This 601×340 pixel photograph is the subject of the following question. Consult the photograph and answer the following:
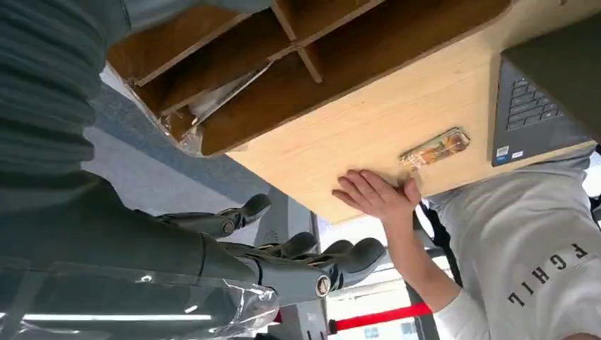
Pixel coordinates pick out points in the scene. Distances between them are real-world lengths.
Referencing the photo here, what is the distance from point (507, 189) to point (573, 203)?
150mm

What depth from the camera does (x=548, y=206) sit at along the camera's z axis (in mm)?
769

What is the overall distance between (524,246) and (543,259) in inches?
1.79

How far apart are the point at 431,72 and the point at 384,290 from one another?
429.5 centimetres

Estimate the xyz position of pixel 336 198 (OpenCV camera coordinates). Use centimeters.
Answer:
(6.6, 5.0, 58.7)

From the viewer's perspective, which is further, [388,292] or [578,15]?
[388,292]

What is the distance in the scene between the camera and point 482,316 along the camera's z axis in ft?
2.46

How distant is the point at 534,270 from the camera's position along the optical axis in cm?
70.5

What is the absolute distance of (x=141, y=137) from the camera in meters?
1.49

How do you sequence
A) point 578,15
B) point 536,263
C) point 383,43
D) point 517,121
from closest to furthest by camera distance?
point 383,43 < point 578,15 < point 517,121 < point 536,263

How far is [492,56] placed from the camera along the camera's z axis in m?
0.34

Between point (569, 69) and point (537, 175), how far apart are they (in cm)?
67.3

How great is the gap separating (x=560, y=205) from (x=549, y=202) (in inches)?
1.02

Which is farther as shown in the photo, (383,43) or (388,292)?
(388,292)

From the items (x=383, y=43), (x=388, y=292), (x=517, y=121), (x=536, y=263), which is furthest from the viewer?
(x=388, y=292)

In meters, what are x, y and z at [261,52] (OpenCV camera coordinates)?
(-0.023, -0.069, 0.176)

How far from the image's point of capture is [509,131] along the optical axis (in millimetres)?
432

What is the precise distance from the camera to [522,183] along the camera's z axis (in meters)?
0.80

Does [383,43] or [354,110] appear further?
[354,110]

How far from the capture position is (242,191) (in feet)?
6.56

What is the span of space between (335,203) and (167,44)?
18.30 inches

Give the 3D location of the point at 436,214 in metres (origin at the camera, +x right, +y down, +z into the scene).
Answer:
(0.488, 0.152, 1.106)

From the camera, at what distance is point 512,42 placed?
32.3 cm
